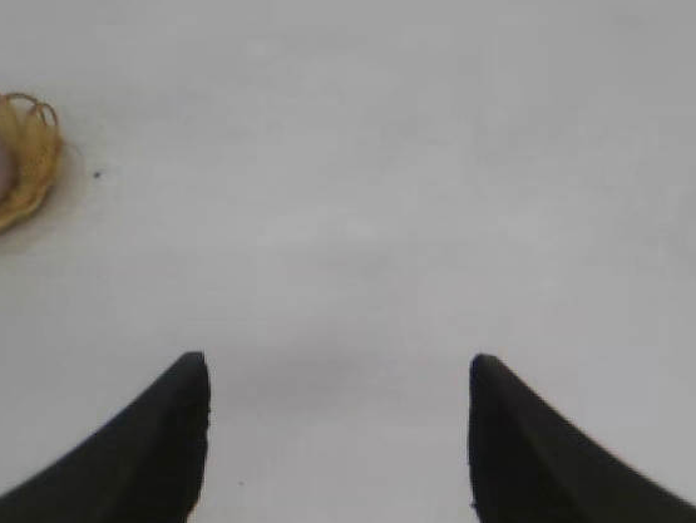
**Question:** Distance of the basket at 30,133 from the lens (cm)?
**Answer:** 43.0 centimeters

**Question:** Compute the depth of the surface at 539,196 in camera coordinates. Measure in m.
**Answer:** 0.396 meters

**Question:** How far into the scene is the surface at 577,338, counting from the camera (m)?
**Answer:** 0.346 meters

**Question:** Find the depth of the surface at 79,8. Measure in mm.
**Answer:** 523 millimeters

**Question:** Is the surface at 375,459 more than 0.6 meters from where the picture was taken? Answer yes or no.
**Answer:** No

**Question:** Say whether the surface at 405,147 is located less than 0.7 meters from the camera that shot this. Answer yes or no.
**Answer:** Yes

